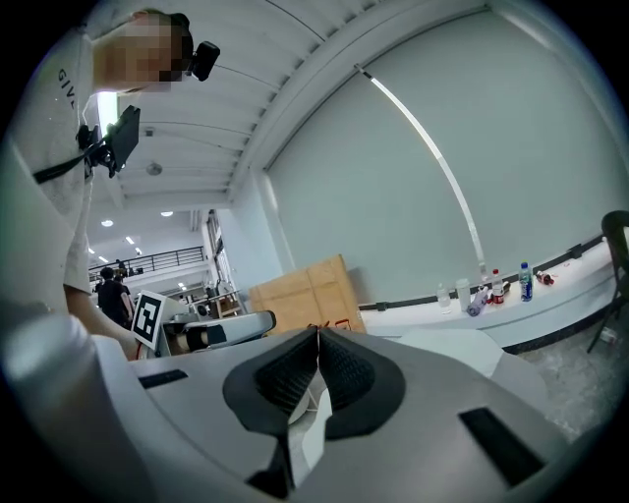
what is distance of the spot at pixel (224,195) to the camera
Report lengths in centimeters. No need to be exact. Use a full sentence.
The spot at pixel (224,195) appears at a camera distance of 266 cm.

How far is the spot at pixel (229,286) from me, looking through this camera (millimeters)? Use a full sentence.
Along the camera's viewing axis, the spot at pixel (229,286) is 2797 mm out.

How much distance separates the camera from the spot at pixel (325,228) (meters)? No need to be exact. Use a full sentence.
Looking through the camera, the spot at pixel (325,228) is about 1.53 m away.

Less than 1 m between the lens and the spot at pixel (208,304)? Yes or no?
no

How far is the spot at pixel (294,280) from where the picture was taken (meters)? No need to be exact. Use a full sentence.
The depth of the spot at pixel (294,280) is 1.62 m.

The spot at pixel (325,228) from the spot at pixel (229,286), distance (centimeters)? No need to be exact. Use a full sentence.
Measured in 3D, the distance from the spot at pixel (325,228) to the spot at pixel (229,286) is 249 cm.

